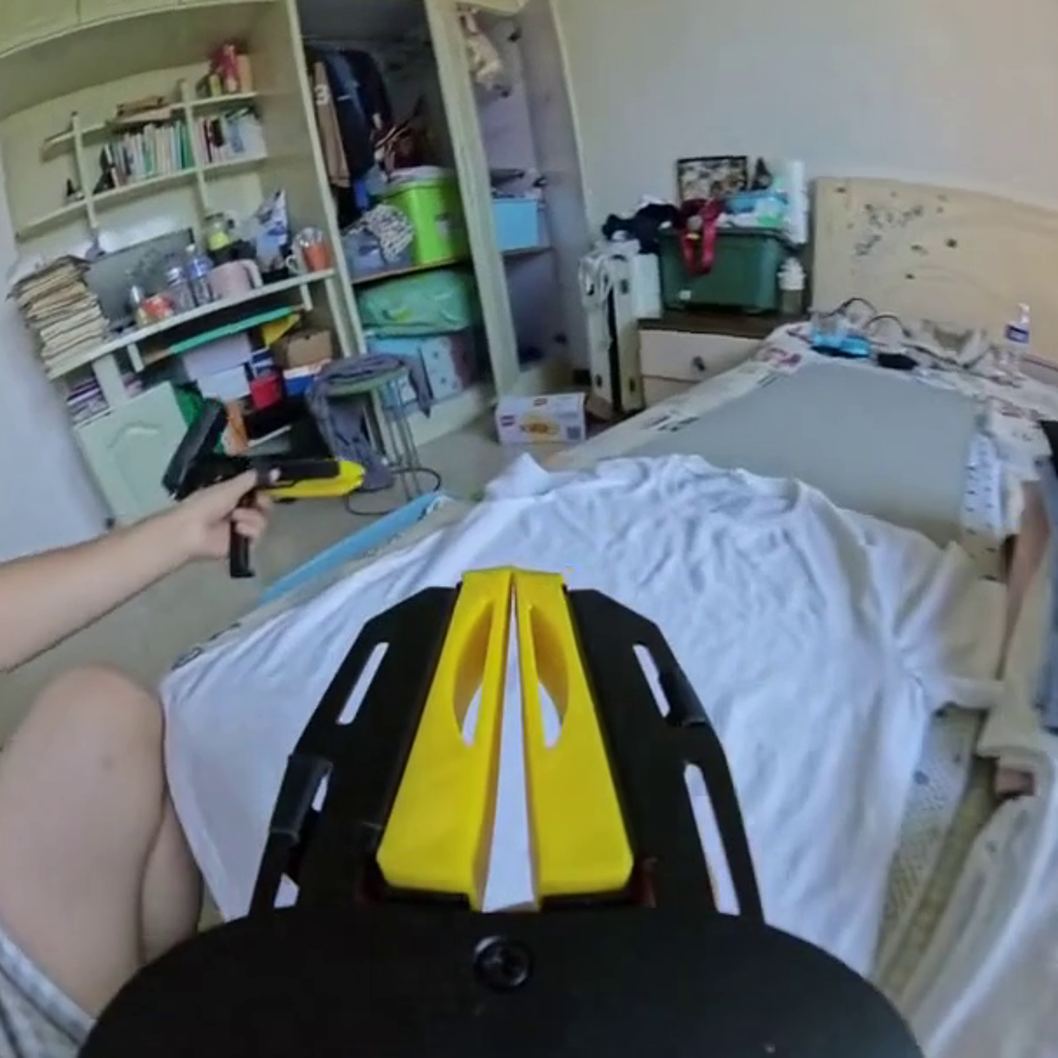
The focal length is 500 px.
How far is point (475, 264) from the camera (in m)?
2.902
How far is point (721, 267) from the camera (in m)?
2.332
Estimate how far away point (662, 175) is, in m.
2.601
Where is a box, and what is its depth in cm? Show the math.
Pixel: (552, 418)
Opposite edges: (496, 423), (583, 417)
Span in the image = √((583 − 496)² + (423 − 417)²) = 87 px
Physical span ≈ 56.0 cm
Depth = focal length × physical span / span in the image = 500 × 56.0 / 87 = 321.8 cm
